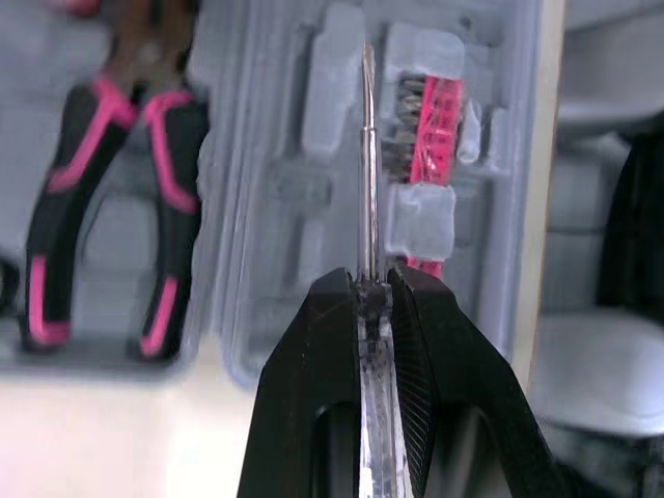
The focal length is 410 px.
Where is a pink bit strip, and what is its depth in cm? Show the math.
Pixel: (116, 109)
Edges: (77, 183), (119, 90)
Size in pixels = sqrt((119 - 77)^2 + (183 - 90)^2) = 102 px
True size ≈ 3.7 cm
Depth = focal length * true size / size in pixels = 410 * 3.7 / 102 = 14.9 cm
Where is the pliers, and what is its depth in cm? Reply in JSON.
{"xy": [143, 72], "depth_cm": 15.1}
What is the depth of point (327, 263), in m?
0.171
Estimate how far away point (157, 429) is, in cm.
16.0
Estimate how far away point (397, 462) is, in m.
0.089
